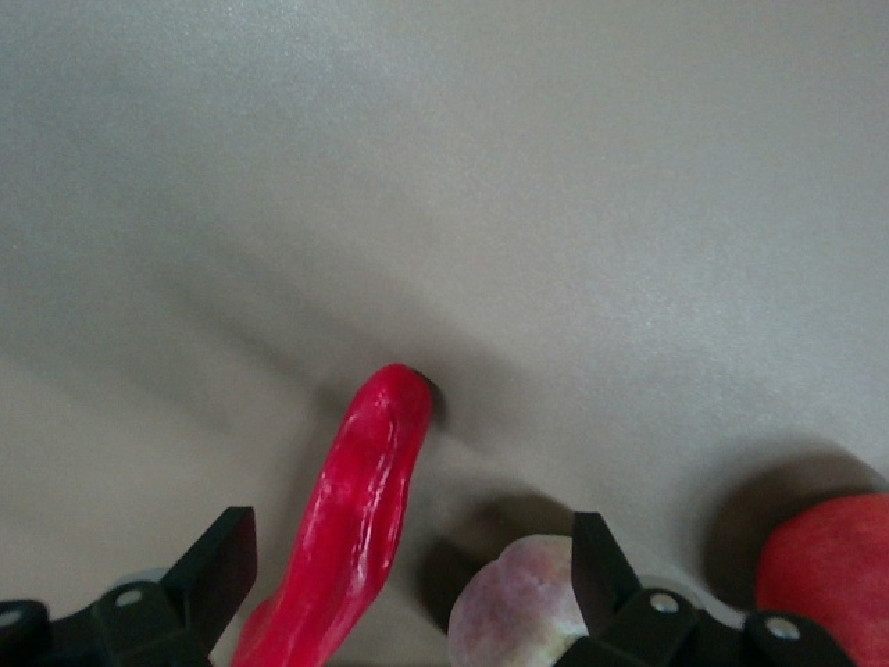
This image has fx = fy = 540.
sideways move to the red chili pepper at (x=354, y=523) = 0.02 m to the left
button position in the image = no button in view
